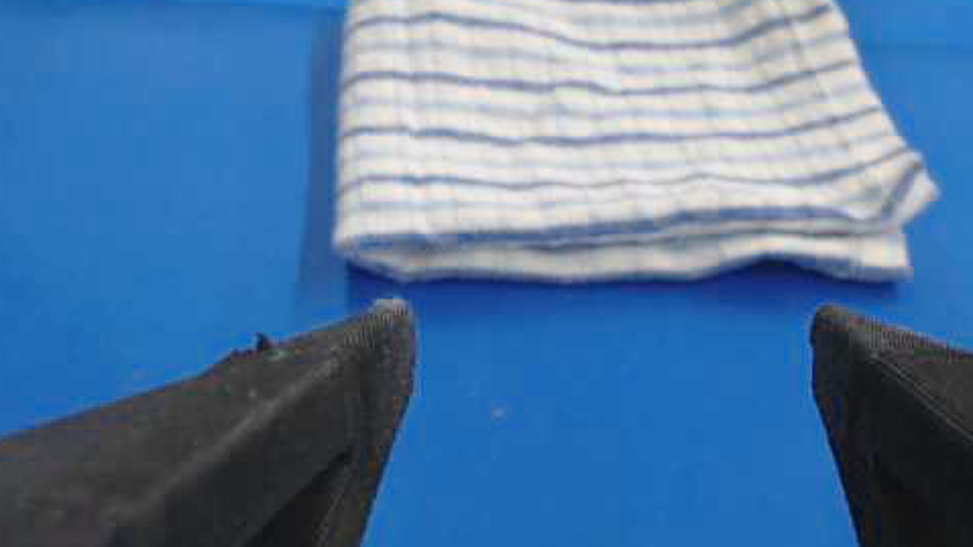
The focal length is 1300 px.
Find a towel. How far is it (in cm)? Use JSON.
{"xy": [621, 116], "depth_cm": 43.2}
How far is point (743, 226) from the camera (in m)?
0.394
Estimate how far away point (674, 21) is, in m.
0.475
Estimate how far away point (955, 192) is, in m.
0.439
